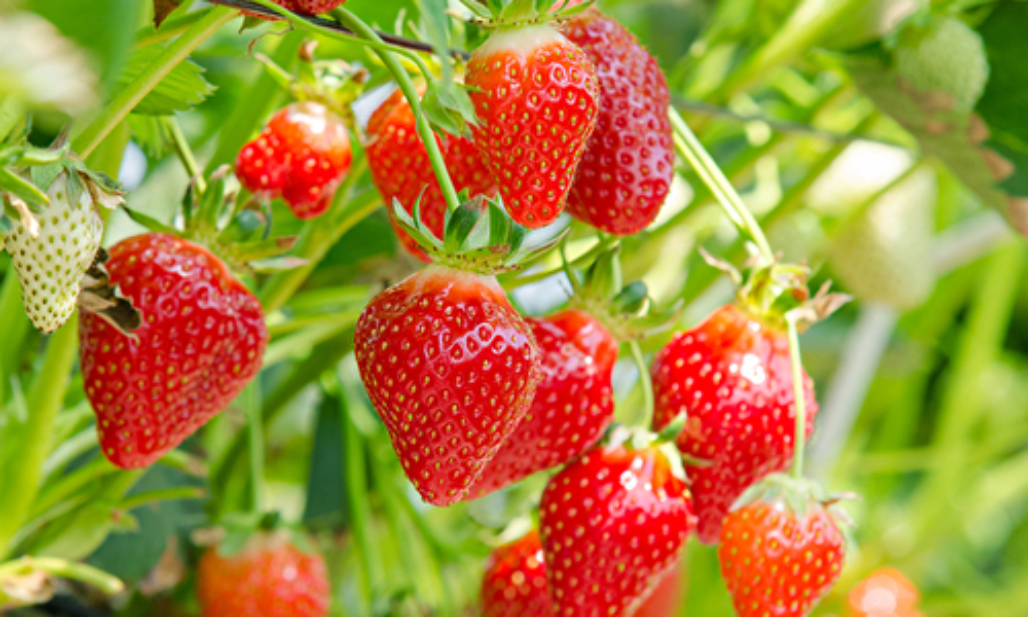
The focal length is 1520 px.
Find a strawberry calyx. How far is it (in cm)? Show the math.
Position in the image: (473, 237)
Endpoints: (397, 223), (558, 243)
Span in the image = sqrt((558 - 397)^2 + (243 - 223)^2) = 162 px
Real span ≈ 2.7 cm
Depth = focal length * real span / span in the image = 1520 * 2.7 / 162 = 25.3 cm
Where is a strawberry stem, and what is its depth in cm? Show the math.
Position in the image: (412, 101)
Endpoints: (344, 9), (459, 204)
Span in the image = sqrt((459 - 344)^2 + (204 - 9)^2) = 226 px
Real span ≈ 3.6 cm
Depth = focal length * real span / span in the image = 1520 * 3.6 / 226 = 24.2 cm
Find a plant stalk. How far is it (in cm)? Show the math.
Position in the image: (798, 400)
Endpoints: (792, 317), (800, 478)
Span in the image = sqrt((800 - 792)^2 + (478 - 317)^2) = 161 px
Real span ≈ 3.2 cm
Depth = focal length * real span / span in the image = 1520 * 3.2 / 161 = 30.2 cm
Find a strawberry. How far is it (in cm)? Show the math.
Position in the image: (447, 375)
Endpoints: (438, 264), (453, 502)
Span in the image = sqrt((453 - 438)^2 + (502 - 264)^2) = 238 px
Real span ≈ 4.1 cm
Depth = focal length * real span / span in the image = 1520 * 4.1 / 238 = 26.2 cm
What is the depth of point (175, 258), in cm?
28.3
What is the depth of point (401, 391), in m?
0.263
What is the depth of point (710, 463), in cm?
31.0
